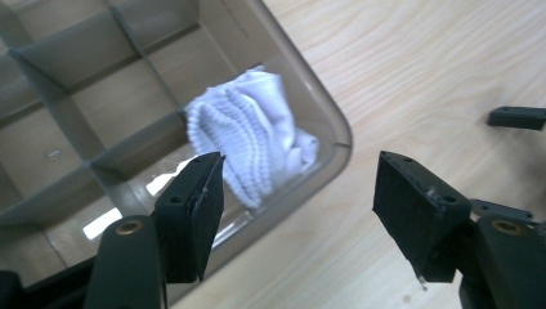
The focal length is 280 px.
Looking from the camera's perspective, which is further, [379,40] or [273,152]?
[379,40]

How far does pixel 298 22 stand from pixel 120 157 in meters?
0.182

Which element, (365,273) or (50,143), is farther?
(365,273)

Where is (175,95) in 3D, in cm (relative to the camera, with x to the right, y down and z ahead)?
(-7.5, -4.5, 21.5)

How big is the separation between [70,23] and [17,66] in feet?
0.257

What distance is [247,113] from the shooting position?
15.6 centimetres

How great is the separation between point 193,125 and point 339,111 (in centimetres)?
7.7

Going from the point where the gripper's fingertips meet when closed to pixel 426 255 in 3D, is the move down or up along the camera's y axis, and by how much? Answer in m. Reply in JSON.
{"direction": "down", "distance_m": 0.019}

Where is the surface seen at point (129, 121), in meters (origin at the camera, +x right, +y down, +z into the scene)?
(-0.106, -0.024, 0.205)

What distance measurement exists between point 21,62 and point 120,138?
0.224 feet

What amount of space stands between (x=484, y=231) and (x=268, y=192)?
104 millimetres

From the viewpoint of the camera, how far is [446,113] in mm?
257

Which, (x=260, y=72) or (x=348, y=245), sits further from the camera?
(x=348, y=245)

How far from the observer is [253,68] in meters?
0.178

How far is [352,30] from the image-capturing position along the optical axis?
0.253 metres

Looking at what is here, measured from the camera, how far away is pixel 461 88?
0.871ft

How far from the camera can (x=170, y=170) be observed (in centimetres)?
20.5

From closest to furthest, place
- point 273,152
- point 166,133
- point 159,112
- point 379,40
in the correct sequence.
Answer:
point 273,152
point 166,133
point 159,112
point 379,40

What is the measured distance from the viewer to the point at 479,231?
0.208 feet

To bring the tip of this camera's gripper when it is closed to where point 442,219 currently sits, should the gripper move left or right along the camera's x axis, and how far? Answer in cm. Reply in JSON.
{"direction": "right", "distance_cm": 3.2}

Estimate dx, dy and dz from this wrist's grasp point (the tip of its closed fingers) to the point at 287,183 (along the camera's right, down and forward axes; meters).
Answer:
(-0.002, 0.008, 0.040)

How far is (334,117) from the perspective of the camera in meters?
0.148

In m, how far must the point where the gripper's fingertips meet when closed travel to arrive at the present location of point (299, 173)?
0.042

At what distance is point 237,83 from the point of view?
16.0cm

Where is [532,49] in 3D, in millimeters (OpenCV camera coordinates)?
(271, -110, 291)

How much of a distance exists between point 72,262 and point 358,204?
21.0 cm

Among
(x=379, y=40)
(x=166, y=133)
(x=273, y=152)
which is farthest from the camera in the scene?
(x=379, y=40)
